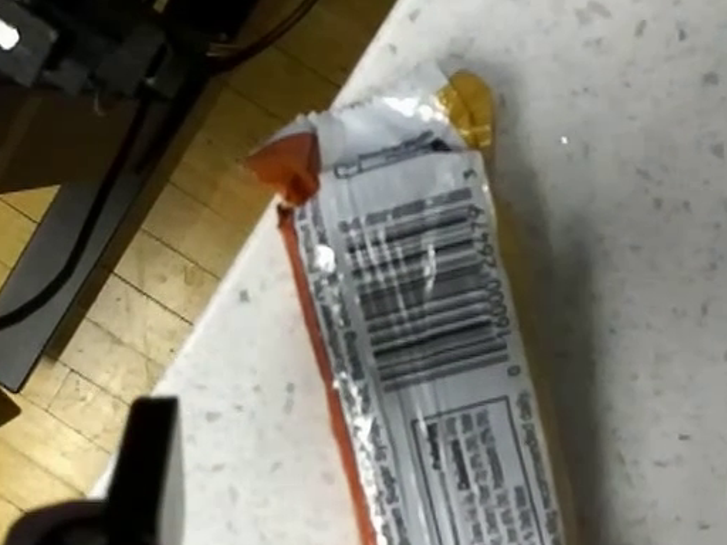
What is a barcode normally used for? It is scanned to identify a product, such as at a checkout.
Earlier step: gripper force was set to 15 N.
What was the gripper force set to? 15 N
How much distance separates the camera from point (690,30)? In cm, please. 20.2
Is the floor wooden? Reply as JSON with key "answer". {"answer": "yes"}
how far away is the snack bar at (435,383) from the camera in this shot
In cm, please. 19.3
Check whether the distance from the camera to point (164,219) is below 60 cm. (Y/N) N
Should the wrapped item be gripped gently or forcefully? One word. Gently
